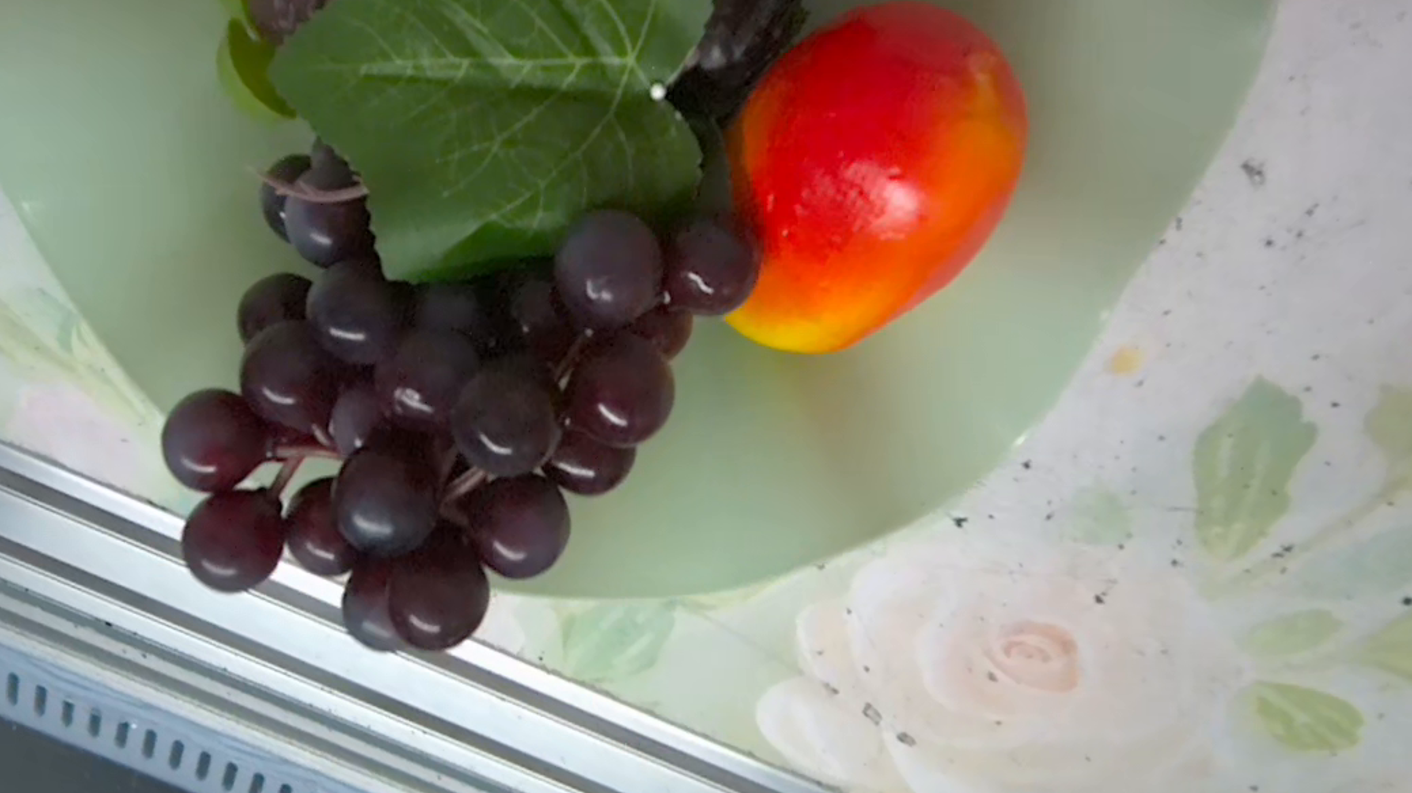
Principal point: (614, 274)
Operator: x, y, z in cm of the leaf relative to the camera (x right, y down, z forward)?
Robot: -1.6, -4.8, 15.7
